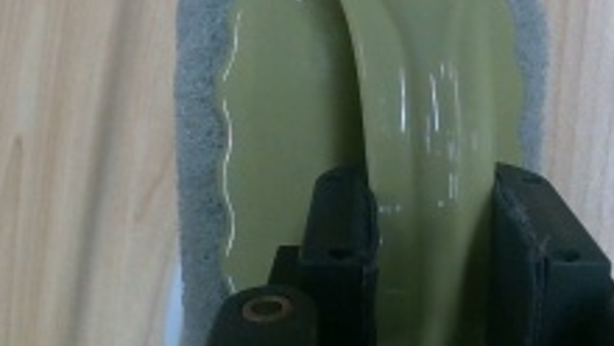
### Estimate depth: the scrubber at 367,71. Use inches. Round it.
4

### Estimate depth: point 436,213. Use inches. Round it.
4

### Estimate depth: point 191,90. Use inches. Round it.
5

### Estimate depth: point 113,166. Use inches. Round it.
9

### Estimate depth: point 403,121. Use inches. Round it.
4

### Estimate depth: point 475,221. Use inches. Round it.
4

